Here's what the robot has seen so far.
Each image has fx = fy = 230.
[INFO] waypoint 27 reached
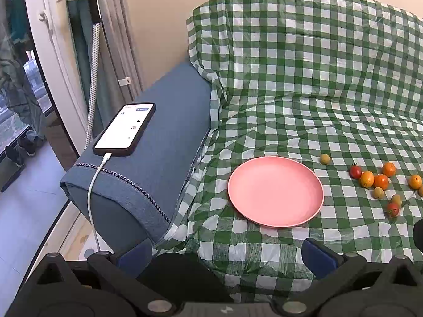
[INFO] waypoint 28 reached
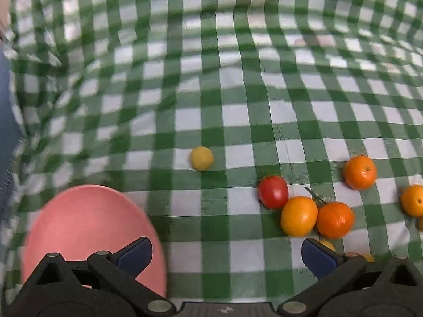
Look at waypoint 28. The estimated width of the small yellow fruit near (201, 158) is 2.7cm.
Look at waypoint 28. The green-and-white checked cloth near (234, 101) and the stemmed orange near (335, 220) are 19.8cm apart.
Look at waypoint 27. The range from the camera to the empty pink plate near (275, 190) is 49.0cm.
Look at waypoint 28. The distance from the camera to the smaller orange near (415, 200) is 20.3cm.
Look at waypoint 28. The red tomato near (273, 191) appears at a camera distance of 22.7cm.
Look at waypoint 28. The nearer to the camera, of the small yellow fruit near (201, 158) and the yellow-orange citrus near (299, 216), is the yellow-orange citrus.
